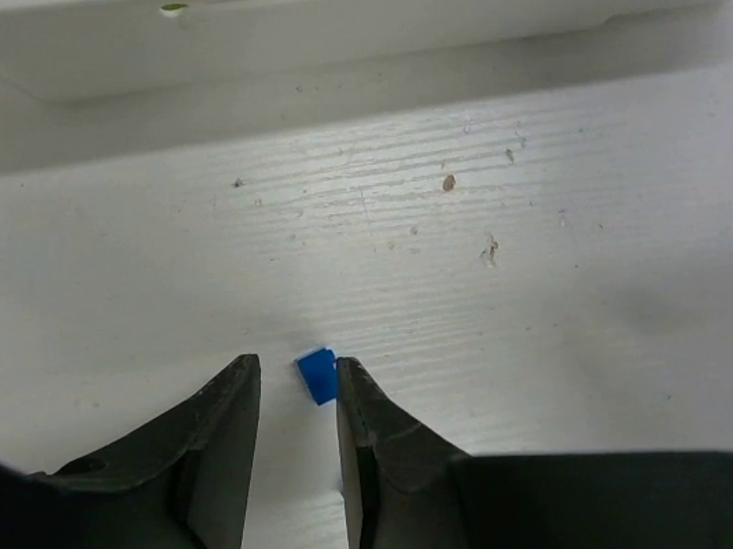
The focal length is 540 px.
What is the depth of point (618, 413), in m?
0.187
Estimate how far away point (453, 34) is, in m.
0.170
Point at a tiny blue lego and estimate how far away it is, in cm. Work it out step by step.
Position in the image: (317, 364)
Endpoints: (312, 352), (333, 398)
Apparent span = √((333 - 312)² + (398 - 352)²) = 51 px
Actual span ≈ 1.6 cm
Depth = focal length × actual span / apparent span = 540 × 1.6 / 51 = 16.9 cm
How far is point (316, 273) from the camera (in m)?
0.174
